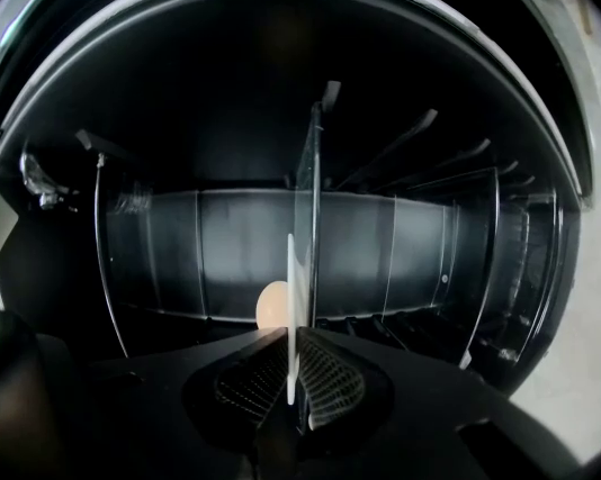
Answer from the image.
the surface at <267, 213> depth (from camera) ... 33.7cm
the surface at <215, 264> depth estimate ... 34.4cm
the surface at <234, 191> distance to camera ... 32.7cm
